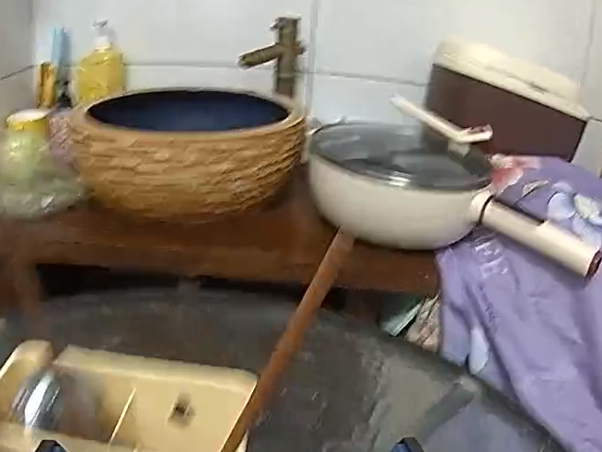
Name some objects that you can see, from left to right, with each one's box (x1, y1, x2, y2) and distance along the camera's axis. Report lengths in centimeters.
- metal ladle: [10, 344, 110, 442]; 28.1 cm
- brown woven basin: [71, 89, 305, 220]; 75.3 cm
- yellow soap bottle: [74, 20, 126, 105]; 105.7 cm
- brass faucet: [239, 17, 307, 99]; 97.9 cm
- white frying pan: [309, 99, 602, 278]; 71.9 cm

